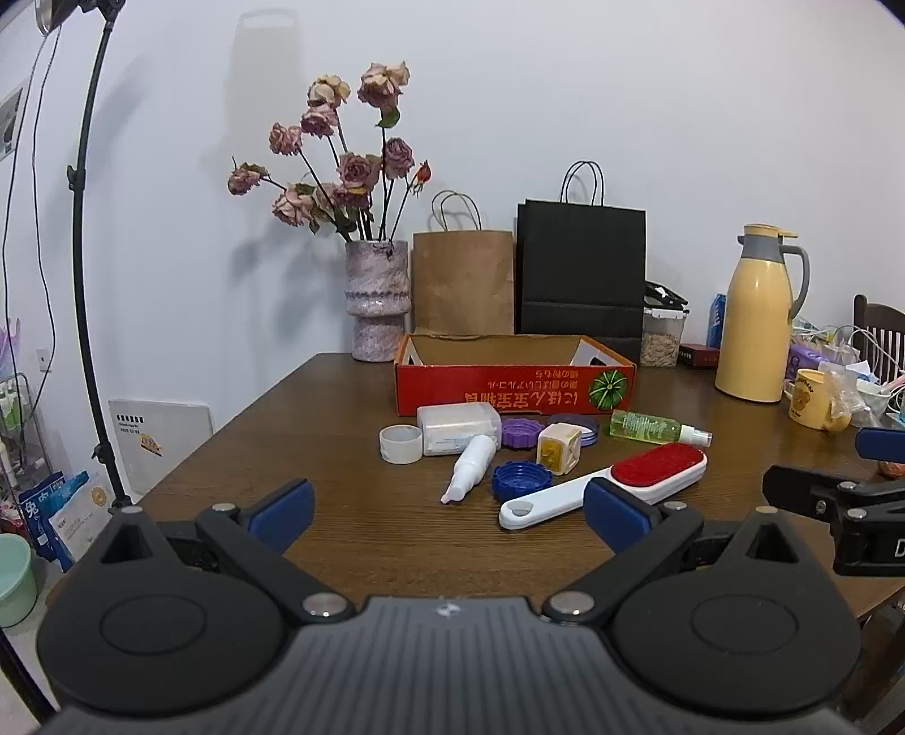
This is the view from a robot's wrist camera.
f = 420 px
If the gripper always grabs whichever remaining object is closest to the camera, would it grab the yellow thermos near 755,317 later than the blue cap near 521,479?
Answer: yes
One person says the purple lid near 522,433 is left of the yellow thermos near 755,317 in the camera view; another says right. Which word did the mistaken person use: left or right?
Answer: right
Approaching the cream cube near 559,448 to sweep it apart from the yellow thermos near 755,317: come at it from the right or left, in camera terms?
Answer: right
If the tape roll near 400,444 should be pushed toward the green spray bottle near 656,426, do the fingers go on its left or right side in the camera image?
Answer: left
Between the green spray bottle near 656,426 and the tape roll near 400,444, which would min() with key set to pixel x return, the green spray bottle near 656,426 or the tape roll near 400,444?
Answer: the tape roll
